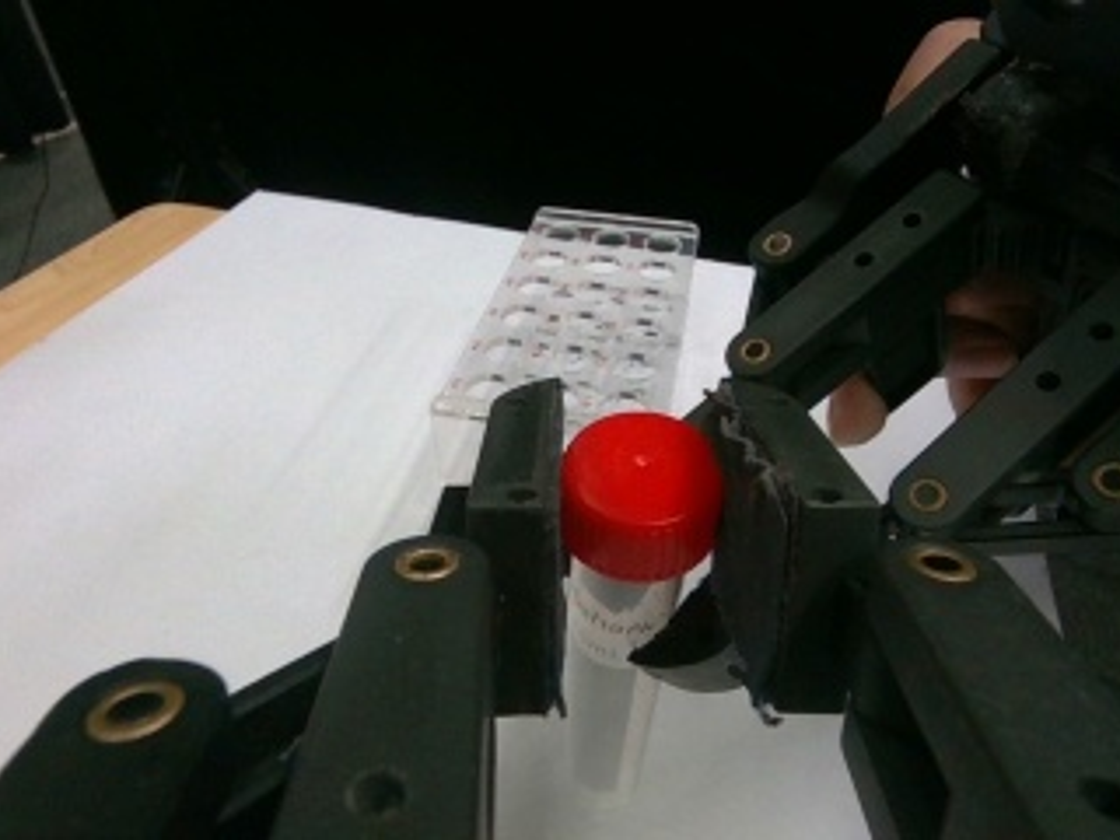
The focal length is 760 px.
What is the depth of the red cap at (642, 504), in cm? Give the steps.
Actual size ≈ 2.3 cm
Edge pixels: (642, 414), (642, 579)
Size in pixels = 579 − 414 = 165 px
Distance = focal length × actual size ÷ size in pixels = 760 × 2.3 ÷ 165 = 10.6 cm
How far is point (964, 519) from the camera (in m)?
0.106
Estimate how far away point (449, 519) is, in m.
0.086
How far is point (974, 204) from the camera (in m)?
0.131
